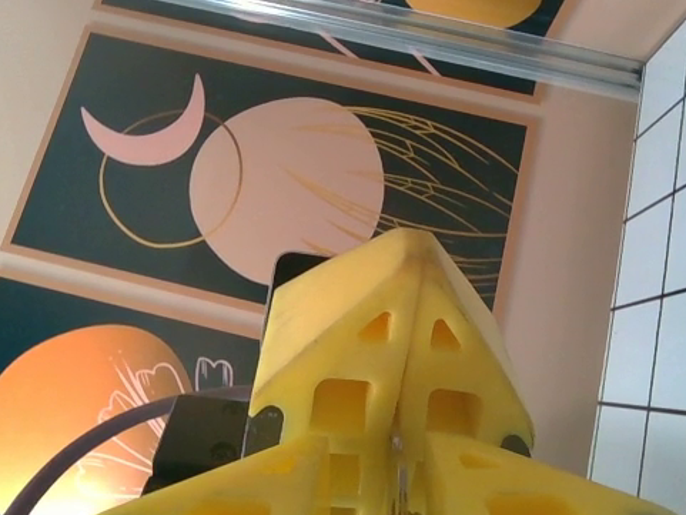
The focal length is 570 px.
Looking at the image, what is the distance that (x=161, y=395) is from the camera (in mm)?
680

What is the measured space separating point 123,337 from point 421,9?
1.836 feet

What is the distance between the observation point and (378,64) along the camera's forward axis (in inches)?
29.72

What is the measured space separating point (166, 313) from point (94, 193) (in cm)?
18.6

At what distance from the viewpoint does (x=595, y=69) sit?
0.718 metres

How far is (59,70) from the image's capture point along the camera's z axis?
0.770 meters

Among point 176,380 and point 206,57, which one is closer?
point 176,380

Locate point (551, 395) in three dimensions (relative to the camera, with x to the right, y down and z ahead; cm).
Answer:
(24.3, 16.1, 64.6)

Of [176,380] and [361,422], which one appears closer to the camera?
[361,422]

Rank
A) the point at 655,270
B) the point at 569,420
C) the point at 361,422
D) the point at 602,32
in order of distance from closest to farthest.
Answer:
the point at 361,422
the point at 655,270
the point at 569,420
the point at 602,32

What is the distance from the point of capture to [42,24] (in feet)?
2.570

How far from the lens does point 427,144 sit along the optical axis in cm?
73.1

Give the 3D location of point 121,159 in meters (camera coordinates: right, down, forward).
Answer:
(-0.288, -0.129, 0.743)

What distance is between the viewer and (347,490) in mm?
97

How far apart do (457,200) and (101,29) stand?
0.538m

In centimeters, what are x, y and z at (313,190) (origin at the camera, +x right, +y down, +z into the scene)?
(-3.8, -8.6, 72.6)

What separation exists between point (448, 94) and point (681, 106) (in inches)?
11.42

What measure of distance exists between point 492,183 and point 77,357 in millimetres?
558

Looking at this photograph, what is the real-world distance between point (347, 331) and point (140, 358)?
656 mm

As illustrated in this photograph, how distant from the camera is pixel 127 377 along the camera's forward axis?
2.252ft

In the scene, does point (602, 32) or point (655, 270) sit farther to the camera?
point (602, 32)

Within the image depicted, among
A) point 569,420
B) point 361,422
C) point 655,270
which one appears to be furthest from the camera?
point 569,420

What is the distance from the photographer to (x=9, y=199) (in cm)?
73.7
